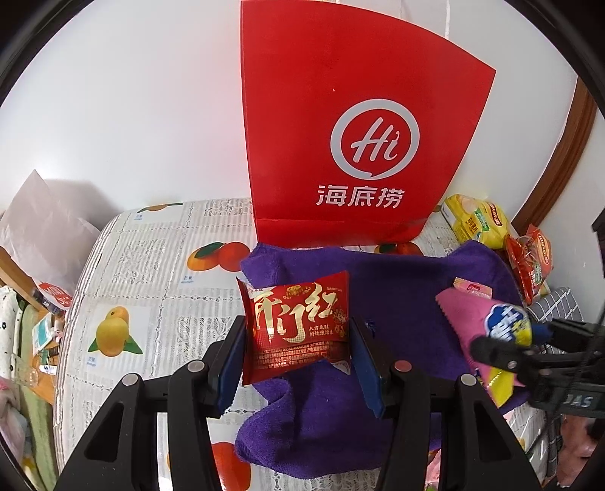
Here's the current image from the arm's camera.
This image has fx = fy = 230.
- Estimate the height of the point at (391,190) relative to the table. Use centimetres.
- 10.2 cm
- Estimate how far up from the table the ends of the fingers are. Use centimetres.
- 10.0 cm
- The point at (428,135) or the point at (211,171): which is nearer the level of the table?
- the point at (211,171)
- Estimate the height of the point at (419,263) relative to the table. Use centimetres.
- 3.5 cm
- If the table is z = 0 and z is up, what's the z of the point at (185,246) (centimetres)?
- 0.0 cm
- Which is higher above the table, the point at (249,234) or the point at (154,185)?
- the point at (154,185)
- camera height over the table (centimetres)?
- 22.4 cm
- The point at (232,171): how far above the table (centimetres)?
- 5.1 cm
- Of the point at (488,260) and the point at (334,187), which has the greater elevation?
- the point at (334,187)
